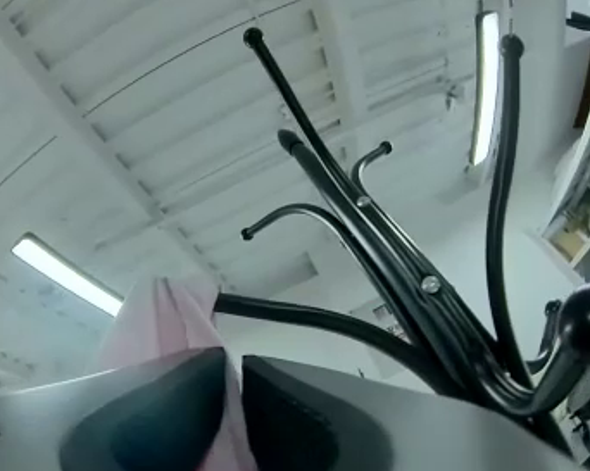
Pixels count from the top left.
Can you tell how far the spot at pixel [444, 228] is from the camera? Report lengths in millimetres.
I'd estimate 2514 millimetres.
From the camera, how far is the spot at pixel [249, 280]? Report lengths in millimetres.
Around 2598 millimetres.
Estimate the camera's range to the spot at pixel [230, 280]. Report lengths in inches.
98.0 inches.
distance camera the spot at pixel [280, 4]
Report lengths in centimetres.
About 110.7 centimetres from the camera.
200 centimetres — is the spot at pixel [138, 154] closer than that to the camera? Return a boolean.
true
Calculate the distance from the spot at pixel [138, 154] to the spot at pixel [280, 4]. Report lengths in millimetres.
~1180 millimetres
